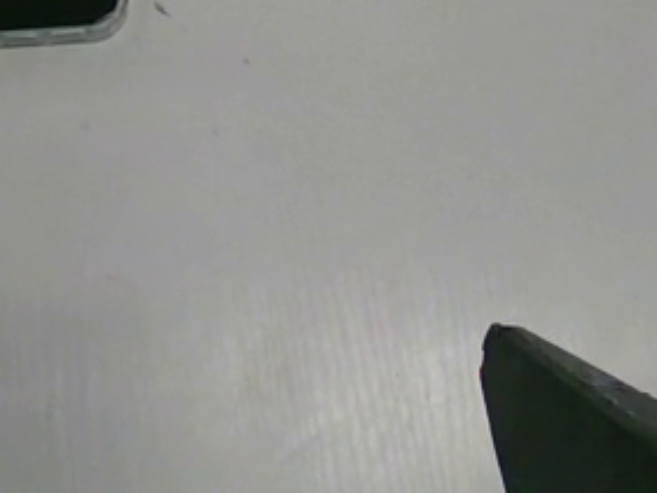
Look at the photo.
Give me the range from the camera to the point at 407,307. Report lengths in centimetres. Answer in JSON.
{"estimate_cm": 31.9}
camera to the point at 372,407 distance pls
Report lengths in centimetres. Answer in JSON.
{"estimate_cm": 31.1}
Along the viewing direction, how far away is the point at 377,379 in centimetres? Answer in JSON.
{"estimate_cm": 31.3}
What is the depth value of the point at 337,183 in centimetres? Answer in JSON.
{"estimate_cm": 32.2}
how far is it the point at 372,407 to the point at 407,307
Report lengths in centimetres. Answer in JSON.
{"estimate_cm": 3.6}
